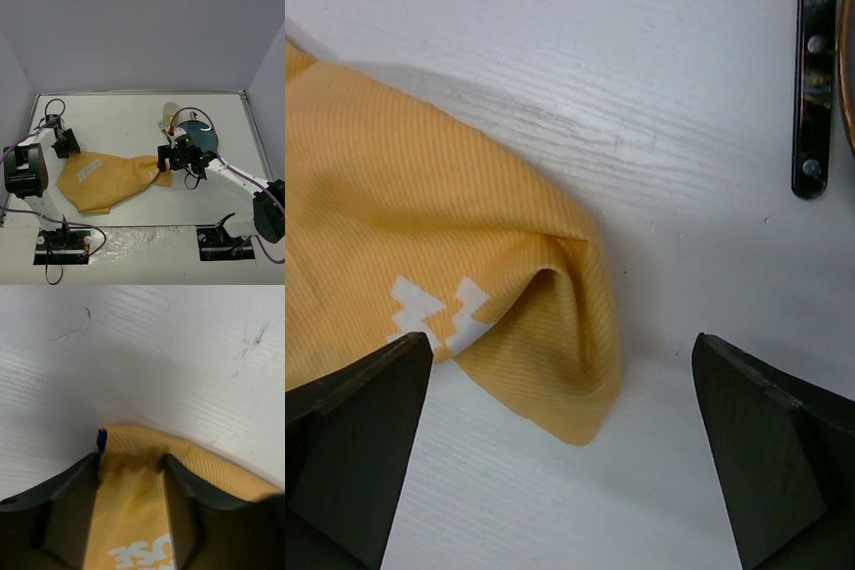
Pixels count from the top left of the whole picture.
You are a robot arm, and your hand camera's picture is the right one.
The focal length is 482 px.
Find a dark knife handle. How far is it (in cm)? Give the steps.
Location: (813, 95)
Endpoints: (795, 92), (831, 93)
Size in the image = sqrt((831 - 795)^2 + (93 - 92)^2) = 36 px
Real size: about 1.3 cm
Depth = focal length * real size / size in the image = 482 * 1.3 / 36 = 17.4 cm
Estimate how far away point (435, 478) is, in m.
0.254
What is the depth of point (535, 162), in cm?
21.9
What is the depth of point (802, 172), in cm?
18.9
